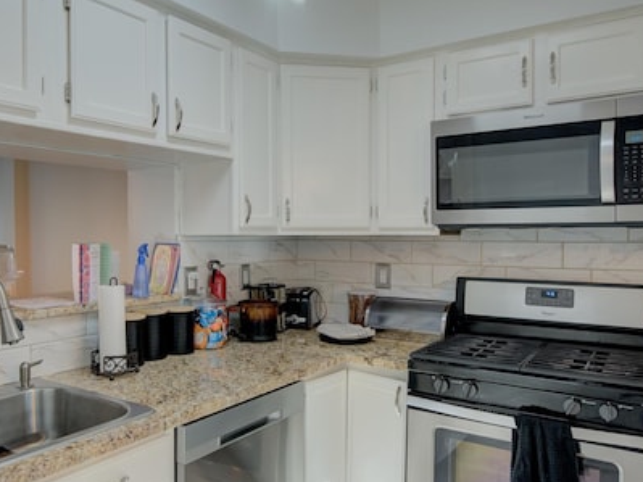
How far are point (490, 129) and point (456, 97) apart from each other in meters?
0.25

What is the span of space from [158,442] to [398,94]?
178 centimetres

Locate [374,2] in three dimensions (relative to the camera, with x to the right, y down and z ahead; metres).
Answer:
(0.23, -1.07, 2.54)

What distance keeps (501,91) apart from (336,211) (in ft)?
2.77

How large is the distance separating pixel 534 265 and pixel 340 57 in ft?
4.14

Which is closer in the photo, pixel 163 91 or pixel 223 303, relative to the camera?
pixel 163 91

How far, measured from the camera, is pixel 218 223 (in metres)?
2.31

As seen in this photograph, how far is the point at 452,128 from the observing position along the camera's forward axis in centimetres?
230

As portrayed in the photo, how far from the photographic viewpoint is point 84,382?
1.71 m

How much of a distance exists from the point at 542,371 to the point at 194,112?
1.53 m

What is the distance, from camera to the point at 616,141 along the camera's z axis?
2.01m

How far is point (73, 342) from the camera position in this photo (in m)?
1.89

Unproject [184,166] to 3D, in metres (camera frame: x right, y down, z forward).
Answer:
(-0.61, -0.32, 2.39)

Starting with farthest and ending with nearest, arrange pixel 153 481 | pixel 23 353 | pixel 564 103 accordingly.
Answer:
pixel 564 103 > pixel 23 353 > pixel 153 481

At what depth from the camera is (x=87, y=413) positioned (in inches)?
62.7

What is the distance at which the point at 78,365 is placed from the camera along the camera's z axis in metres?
1.90

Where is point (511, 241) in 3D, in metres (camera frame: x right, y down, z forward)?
(0.85, 0.00, 2.57)

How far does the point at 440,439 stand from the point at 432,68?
152 cm

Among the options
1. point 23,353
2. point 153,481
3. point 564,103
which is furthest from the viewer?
point 564,103

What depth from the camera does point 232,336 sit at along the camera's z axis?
248 cm

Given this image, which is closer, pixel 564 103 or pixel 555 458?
pixel 555 458

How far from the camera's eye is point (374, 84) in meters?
2.57
